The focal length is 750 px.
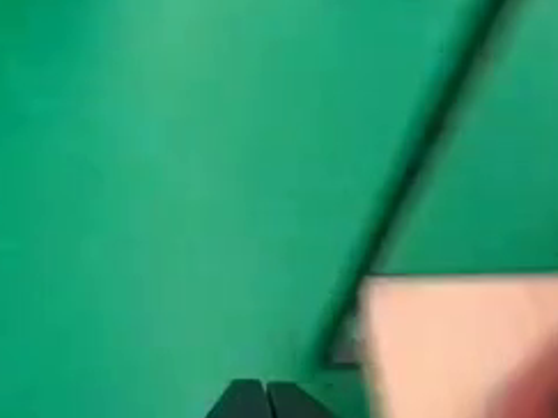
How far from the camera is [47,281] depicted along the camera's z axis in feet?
0.820

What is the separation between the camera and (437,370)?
0.668ft

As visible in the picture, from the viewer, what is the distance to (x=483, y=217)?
30.1 cm

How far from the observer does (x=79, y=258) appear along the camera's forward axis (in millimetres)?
257

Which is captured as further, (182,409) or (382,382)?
(182,409)

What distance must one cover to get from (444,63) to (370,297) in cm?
17.0

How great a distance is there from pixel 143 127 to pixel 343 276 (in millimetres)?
99

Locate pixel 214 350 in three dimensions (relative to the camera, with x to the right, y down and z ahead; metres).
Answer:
(-0.022, 0.047, 0.246)

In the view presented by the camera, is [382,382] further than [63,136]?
No

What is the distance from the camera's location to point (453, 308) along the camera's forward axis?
216 mm

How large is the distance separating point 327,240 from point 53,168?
0.349 feet

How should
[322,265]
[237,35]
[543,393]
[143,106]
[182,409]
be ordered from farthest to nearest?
1. [237,35]
2. [143,106]
3. [322,265]
4. [182,409]
5. [543,393]

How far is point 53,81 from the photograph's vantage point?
1.000 feet

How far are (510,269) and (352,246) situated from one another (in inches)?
2.36

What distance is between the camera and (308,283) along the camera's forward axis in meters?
0.268

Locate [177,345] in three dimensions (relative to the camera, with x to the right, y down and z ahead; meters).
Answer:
(-0.034, 0.046, 0.245)

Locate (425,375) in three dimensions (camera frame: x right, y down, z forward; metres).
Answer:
(0.039, 0.045, 0.202)

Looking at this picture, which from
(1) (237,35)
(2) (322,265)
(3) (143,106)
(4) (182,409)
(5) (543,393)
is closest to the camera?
(5) (543,393)

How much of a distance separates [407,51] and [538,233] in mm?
103

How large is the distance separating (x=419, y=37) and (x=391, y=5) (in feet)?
0.075

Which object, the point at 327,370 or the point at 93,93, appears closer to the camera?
the point at 327,370

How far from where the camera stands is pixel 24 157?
27.9cm

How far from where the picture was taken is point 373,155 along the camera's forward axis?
31.0cm
